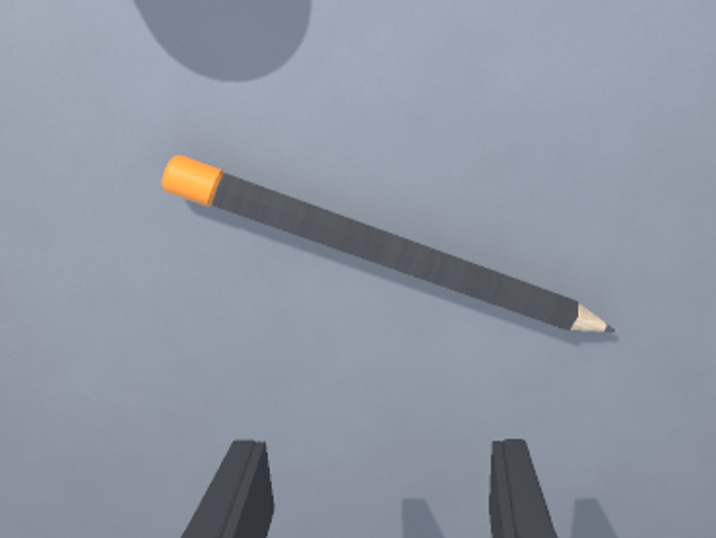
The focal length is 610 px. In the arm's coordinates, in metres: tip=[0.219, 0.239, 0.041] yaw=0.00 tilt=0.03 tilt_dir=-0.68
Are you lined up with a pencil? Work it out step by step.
Pencil: at (373, 243)
Spot straight below the gripper: (390, 313)
Offset right in the image ~ -0.004 m
Offset up in the image ~ 0.026 m
Image right, in the arm's axes = (cos(yaw), sin(yaw)) = (cos(0.00), sin(0.00)) = (1.000, 0.000)
Image up, in the arm's axes = (-sin(yaw), cos(yaw)) = (0.000, 1.000)
Move = offset right * image right + offset up * image up = -0.004 * (1.000, 0.000) + 0.026 * (0.000, 1.000) = (-0.004, 0.026) m
Goal = tip + move = (0.219, 0.239) + (-0.004, 0.026) = (0.215, 0.265) m
Distance to move = sqrt((-0.004)**2 + 0.026**2) = 0.026 m
Lined up (within 0.02 m)? 0.026 >= 0.02, so no
